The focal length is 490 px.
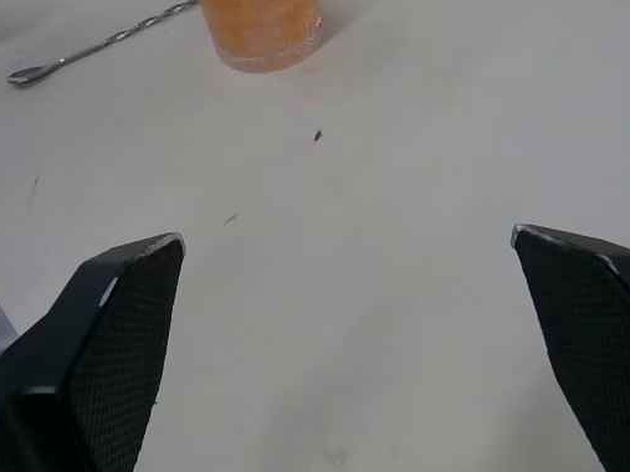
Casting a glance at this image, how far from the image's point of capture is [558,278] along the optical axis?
0.088m

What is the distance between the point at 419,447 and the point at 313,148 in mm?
143

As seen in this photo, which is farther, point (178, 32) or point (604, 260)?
point (178, 32)

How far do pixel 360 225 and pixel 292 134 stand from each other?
6.8 centimetres

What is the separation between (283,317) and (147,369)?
11.4 centimetres

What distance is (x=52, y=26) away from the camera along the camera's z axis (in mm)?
334

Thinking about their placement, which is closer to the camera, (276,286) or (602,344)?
(602,344)

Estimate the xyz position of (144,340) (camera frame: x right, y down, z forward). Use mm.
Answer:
(-28, 17, 80)

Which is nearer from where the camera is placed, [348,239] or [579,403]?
[579,403]

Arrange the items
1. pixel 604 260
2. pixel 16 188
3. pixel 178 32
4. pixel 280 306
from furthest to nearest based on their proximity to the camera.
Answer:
1. pixel 178 32
2. pixel 16 188
3. pixel 280 306
4. pixel 604 260

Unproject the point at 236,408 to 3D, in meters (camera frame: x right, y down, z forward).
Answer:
(-0.027, 0.060, 0.173)

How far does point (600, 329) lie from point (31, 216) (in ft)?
0.815

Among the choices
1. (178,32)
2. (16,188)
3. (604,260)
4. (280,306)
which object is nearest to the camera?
(604,260)

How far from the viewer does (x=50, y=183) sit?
0.250m

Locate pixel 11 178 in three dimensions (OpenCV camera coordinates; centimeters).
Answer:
(-16.3, -3.1, 25.6)

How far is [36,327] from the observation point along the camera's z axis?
0.063m

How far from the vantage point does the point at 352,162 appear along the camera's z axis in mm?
234

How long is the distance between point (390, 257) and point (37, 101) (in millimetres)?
238

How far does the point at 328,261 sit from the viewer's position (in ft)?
0.674

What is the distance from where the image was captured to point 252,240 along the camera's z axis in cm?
21.6

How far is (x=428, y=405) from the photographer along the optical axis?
167 millimetres

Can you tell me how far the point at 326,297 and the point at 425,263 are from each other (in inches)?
1.66

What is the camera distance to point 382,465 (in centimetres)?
16.1
